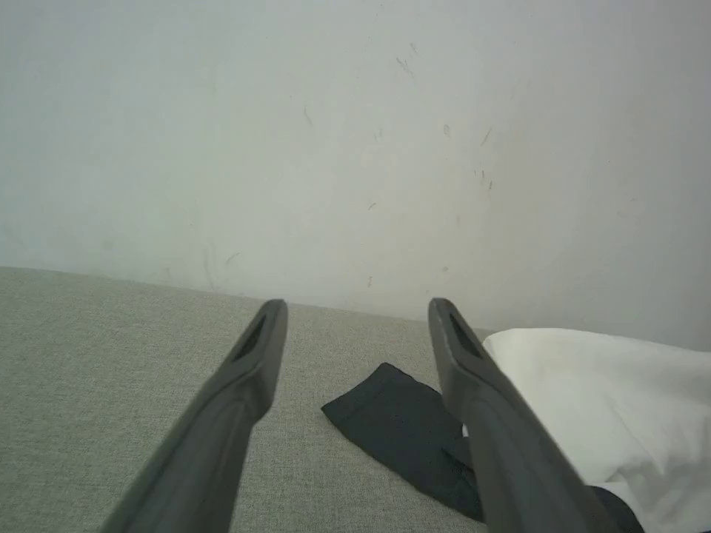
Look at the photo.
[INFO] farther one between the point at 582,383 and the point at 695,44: point at 695,44
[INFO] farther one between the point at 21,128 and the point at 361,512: point at 21,128
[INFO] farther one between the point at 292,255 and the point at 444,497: point at 292,255
